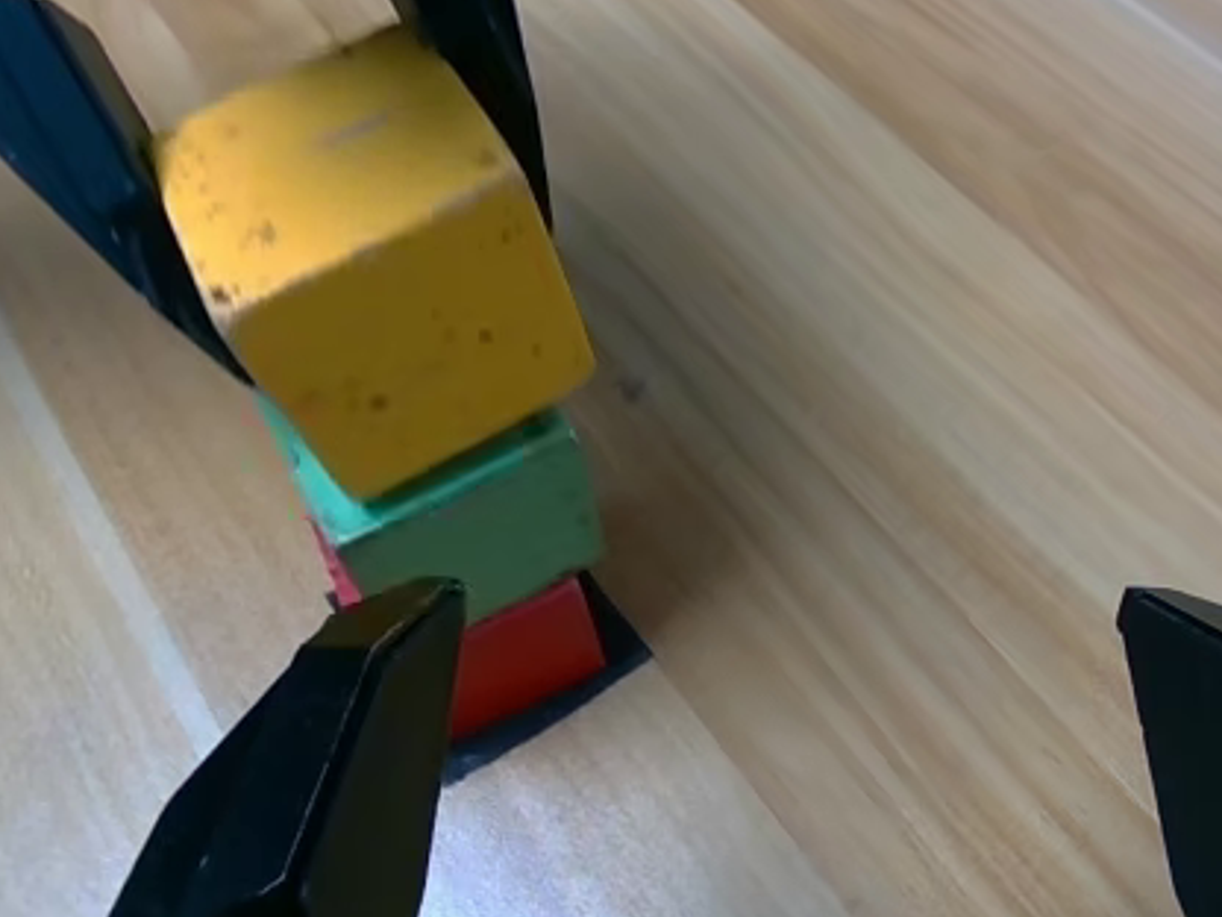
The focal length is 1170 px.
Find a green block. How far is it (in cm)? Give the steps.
Pixel: (497, 521)
Endpoints: (308, 513), (596, 516)
Span in the image = √((596 - 308)² + (516 - 513)²) = 288 px
True span ≈ 4.7 cm
Depth = focal length × true span / span in the image = 1170 × 4.7 / 288 = 19.1 cm
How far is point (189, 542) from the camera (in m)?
0.262
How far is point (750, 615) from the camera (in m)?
0.246
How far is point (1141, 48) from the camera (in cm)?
32.6
